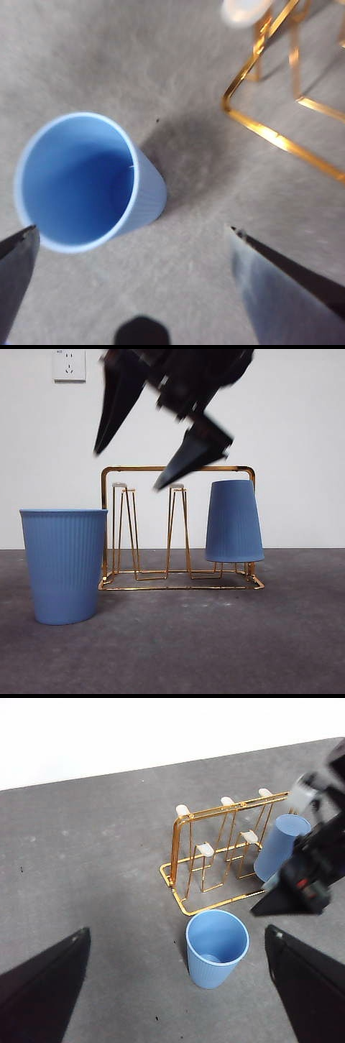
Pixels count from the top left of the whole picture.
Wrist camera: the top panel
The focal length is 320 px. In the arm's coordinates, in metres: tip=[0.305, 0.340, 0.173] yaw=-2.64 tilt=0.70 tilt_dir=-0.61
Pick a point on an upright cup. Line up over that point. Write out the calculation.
Upright cup: at (85, 183)
Going straight down, the gripper lands at: (201, 251)
Offset right in the picture ≈ -0.088 m
Offset up in the picture ≈ 0.053 m
Picture right, in the arm's axes = (cos(yaw), sin(yaw)) = (cos(-2.64), sin(-2.64)) = (-0.877, -0.481)
Picture up, in the arm's axes = (-sin(yaw), cos(yaw)) = (0.481, -0.877)
Move = offset right × picture right + offset up × picture up = -0.088 × (-0.877, -0.481) + 0.053 × (0.481, -0.877) = (0.103, -0.004) m
Goal = tip + move = (0.305, 0.340) + (0.103, -0.004) = (0.408, 0.336) m
Length of the move = √(0.103² + (-0.004)²) = 0.103 m
Lined up already (within 0.02 m)? 0.103 ≥ 0.02, so no
